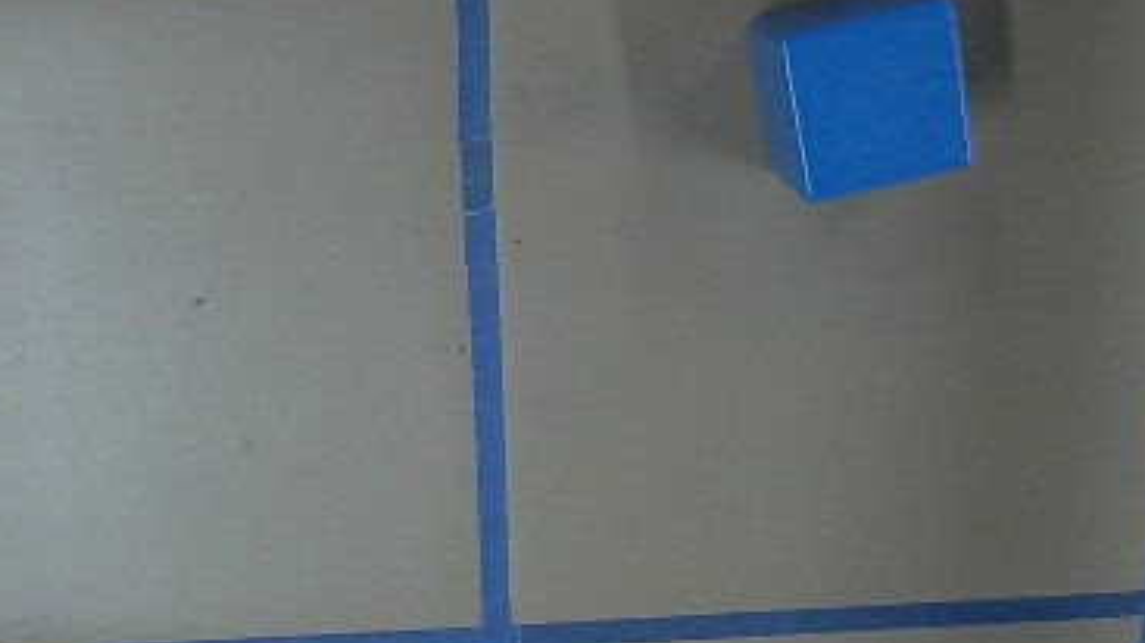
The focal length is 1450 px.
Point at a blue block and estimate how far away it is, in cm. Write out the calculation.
Pixel: (862, 70)
Opposite edges: (762, 113), (961, 73)
Apparent size = sqrt((961 - 762)**2 + (113 - 73)**2) = 203 px
Actual size ~ 5.8 cm
Distance = focal length * actual size / apparent size = 1450 * 5.8 / 203 = 41.4 cm
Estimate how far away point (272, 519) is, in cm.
50.0
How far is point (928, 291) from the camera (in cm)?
48.0
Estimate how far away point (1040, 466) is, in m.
0.501
